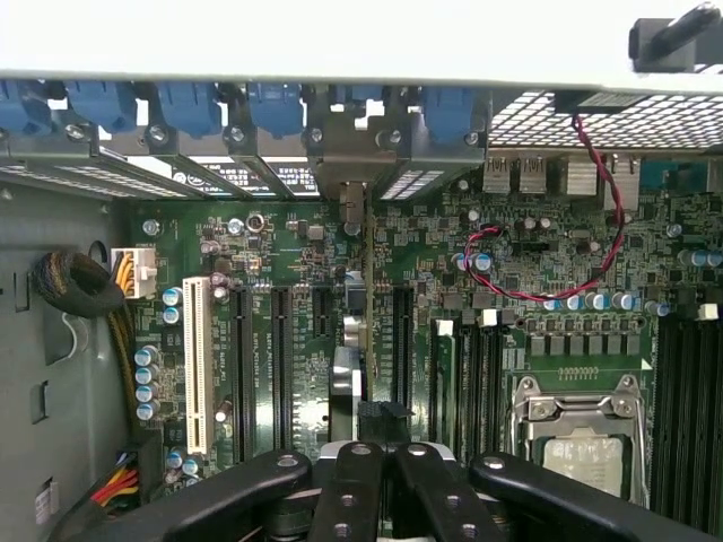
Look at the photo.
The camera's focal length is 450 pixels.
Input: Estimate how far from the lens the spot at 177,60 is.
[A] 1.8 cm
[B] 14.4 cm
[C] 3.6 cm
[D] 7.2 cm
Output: D
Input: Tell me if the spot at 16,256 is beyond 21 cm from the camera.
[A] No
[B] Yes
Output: A
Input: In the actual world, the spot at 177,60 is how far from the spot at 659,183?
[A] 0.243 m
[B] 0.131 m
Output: A
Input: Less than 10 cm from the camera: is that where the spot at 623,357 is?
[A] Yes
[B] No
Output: B
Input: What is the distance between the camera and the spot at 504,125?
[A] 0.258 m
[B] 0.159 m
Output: B
